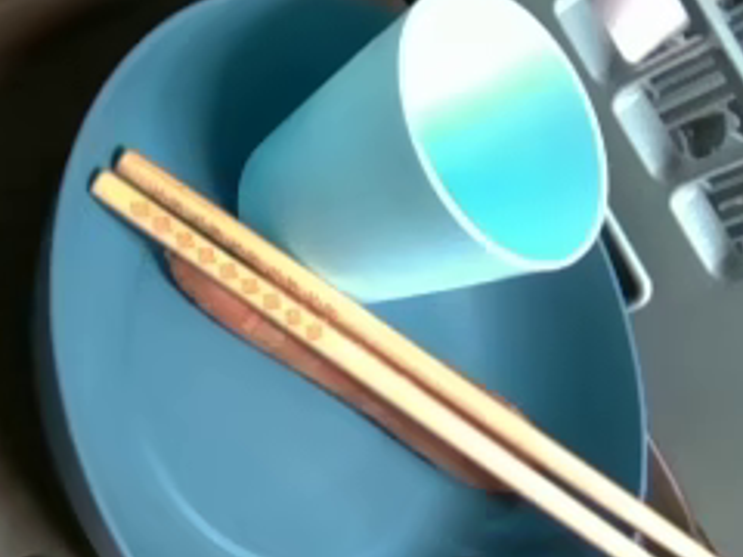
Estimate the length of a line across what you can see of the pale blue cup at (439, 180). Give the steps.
Real span ≈ 8.8 cm
Opposite edges: (332, 281), (567, 62)
Span in the image = √((567 − 332)² + (281 − 62)²) = 321 px
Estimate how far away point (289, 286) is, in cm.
27.6
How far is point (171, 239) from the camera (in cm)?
26.5
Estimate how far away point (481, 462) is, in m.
0.277
